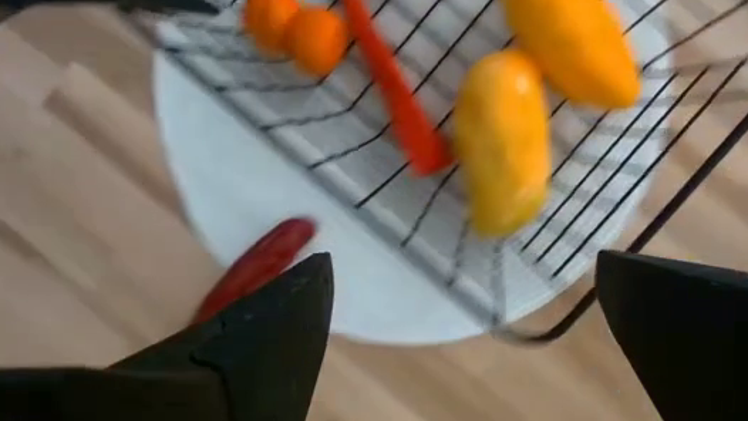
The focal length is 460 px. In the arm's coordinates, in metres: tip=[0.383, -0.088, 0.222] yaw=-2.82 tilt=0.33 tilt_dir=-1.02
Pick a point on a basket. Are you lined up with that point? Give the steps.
Basket: at (714, 81)
Going straight down, the gripper lands at: (460, 206)
Gap right in the picture: about 0.183 m
Gap up in the picture: about 0.091 m
Picture right, in the arm's axes = (cos(yaw), sin(yaw)) = (cos(-2.82), sin(-2.82)) = (-0.949, -0.316)
Picture up, in the arm's axes = (-sin(yaw), cos(yaw)) = (0.316, -0.949)
Move = gap right * picture right + gap up * picture up = 0.183 * (-0.949, -0.316) + 0.091 * (0.316, -0.949) = (-0.145, -0.144) m
Target = tip + move = (0.383, -0.088) + (-0.145, -0.144) = (0.238, -0.232) m
Distance to move = sqrt((-0.145)^2 + (-0.144)^2) = 0.204 m
Lined up (within 0.02 m)? 0.204 >= 0.02, so no
